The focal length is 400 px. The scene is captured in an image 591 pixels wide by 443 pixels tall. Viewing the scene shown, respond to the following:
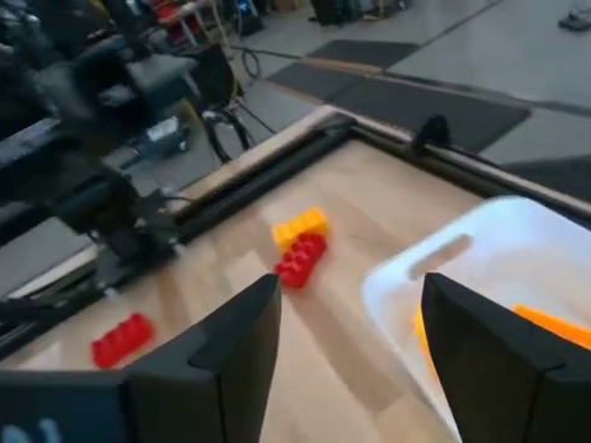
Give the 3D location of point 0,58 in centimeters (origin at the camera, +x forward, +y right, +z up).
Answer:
(25.5, -18.4, 10.2)

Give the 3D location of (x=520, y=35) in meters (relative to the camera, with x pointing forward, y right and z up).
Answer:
(2.641, 1.545, 1.282)

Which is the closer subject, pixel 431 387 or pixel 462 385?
pixel 462 385

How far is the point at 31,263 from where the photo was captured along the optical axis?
9.259 feet

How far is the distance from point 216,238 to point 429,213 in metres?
0.29

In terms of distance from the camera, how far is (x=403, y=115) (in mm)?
2452

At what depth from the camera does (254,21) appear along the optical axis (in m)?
5.93

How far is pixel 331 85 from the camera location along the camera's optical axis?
10.789 feet

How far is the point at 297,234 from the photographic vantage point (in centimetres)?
45.1

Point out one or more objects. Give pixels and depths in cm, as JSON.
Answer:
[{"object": "white tray", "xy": [531, 240], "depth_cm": 28.0}]

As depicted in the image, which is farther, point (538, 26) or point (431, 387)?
point (538, 26)

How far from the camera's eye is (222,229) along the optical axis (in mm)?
570

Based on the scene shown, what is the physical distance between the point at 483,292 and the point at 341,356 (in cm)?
12.7

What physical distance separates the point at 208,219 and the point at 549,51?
2.63 meters

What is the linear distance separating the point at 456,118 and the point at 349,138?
1808 millimetres

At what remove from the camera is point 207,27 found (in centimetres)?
555.1

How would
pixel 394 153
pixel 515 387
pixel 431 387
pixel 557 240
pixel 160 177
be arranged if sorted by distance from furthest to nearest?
1. pixel 160 177
2. pixel 394 153
3. pixel 557 240
4. pixel 431 387
5. pixel 515 387

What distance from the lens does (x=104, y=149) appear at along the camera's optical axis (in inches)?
10.17
